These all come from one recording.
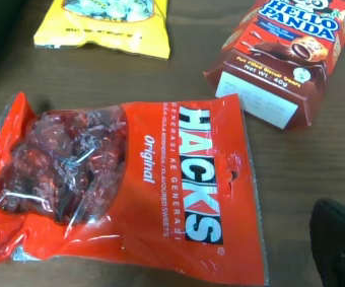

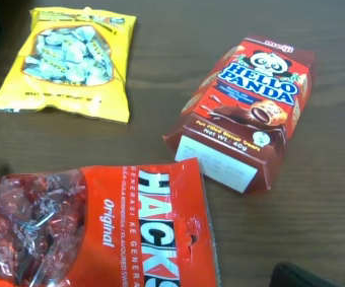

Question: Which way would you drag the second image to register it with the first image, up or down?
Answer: up

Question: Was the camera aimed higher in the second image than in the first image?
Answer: yes

